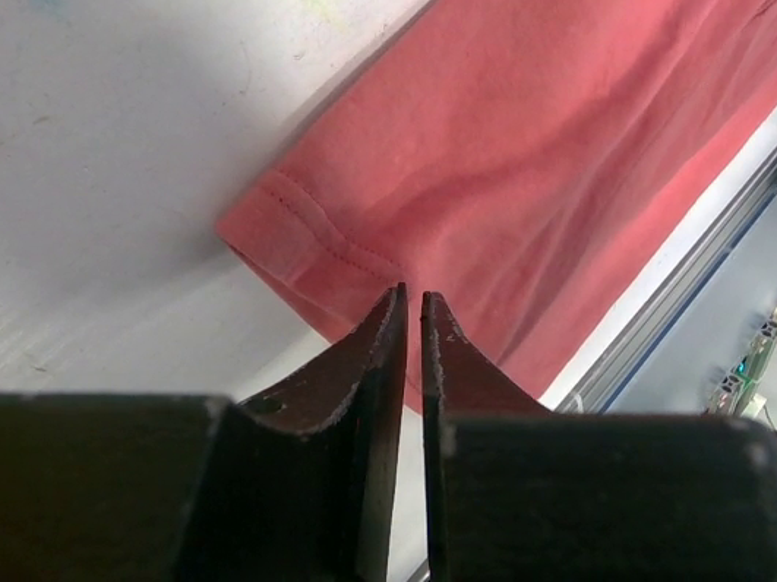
Q1. If you want to line up with the red cloth at x=521, y=149, is it a left or a right move?
A1. To reach the red cloth at x=521, y=149, the hand has to go right.

Q2. If the end effector travels 0.12 m straight along where it's pointed, does it stop short of the red cloth at x=521, y=149?
A2. No.

